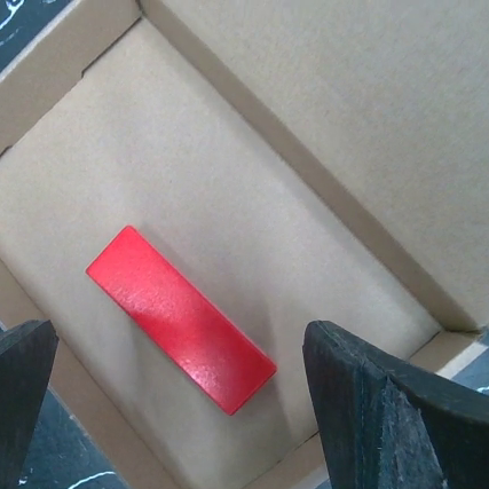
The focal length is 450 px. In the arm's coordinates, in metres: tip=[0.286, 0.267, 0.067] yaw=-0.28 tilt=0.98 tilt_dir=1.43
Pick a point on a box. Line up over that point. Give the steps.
Box: at (101, 134)
Spot straight below the gripper: (195, 327)
Gap right in the image ~ -0.047 m
Gap up in the image ~ 0.090 m
Image right, in the arm's axes = (cos(yaw), sin(yaw)) = (cos(-0.28), sin(-0.28)) = (0.961, -0.276)
Image up, in the arm's axes = (-sin(yaw), cos(yaw)) = (0.276, 0.961)
Move = gap right * image right + gap up * image up = -0.047 * (0.961, -0.276) + 0.090 * (0.276, 0.961) = (-0.020, 0.099) m
Target = tip + move = (0.286, 0.267) + (-0.020, 0.099) = (0.266, 0.366) m
Distance to move = sqrt((-0.020)**2 + 0.099**2) = 0.101 m
Lined up before moving (within 0.02 m)? 0.101 >= 0.02, so no
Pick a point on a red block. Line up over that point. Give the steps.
Red block: at (172, 312)
Spot straight below the gripper: (195, 327)
Gap right in the image ~ -0.009 m
Gap up in the image ~ 0.007 m
Image right, in the arm's axes = (cos(yaw), sin(yaw)) = (cos(-0.28), sin(-0.28)) = (0.961, -0.276)
Image up, in the arm's axes = (-sin(yaw), cos(yaw)) = (0.276, 0.961)
Move = gap right * image right + gap up * image up = -0.009 * (0.961, -0.276) + 0.007 * (0.276, 0.961) = (-0.007, 0.009) m
Target = tip + move = (0.286, 0.267) + (-0.007, 0.009) = (0.279, 0.276) m
Distance to move = sqrt((-0.007)**2 + 0.009**2) = 0.011 m
Lined up before moving (within 0.02 m)? 0.011 < 0.02, so yes
